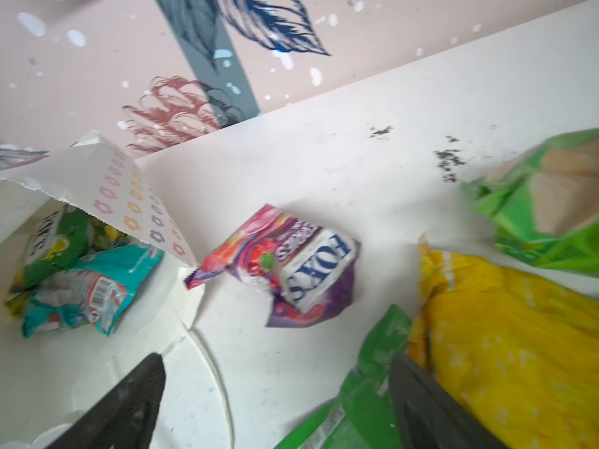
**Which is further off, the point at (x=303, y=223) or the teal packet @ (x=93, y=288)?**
The teal packet @ (x=93, y=288) sits farther back.

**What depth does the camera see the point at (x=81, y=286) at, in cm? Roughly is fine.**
About 26 centimeters from the camera.

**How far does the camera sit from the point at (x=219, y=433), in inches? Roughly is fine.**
That's 8 inches.

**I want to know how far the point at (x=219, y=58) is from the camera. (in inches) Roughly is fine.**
The point at (x=219, y=58) sits about 16 inches away.

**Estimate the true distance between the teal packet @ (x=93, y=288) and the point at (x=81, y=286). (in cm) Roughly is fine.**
roughly 2 centimeters

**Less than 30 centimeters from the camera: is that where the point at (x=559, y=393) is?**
yes

